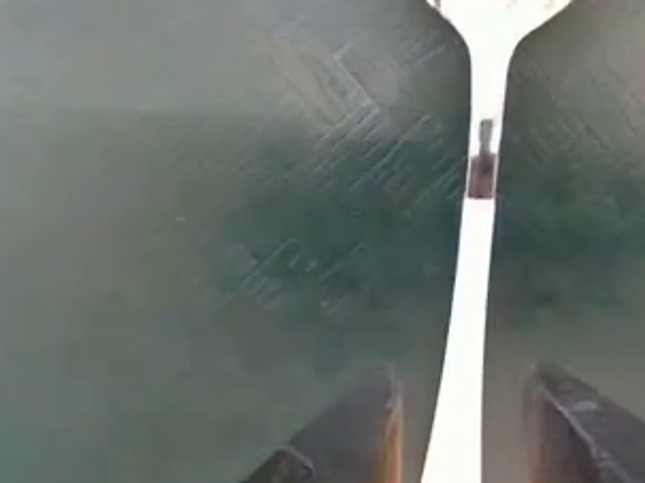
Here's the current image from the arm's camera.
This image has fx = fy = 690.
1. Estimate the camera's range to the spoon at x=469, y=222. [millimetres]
About 130 mm.
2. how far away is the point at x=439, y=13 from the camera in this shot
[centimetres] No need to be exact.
Roughly 12 cm from the viewpoint.
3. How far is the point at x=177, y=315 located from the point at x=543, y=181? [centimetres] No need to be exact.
Close to 8 cm.
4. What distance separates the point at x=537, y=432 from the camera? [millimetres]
Roughly 92 mm.
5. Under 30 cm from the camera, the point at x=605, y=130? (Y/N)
Y.
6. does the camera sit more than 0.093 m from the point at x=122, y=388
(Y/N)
Y.
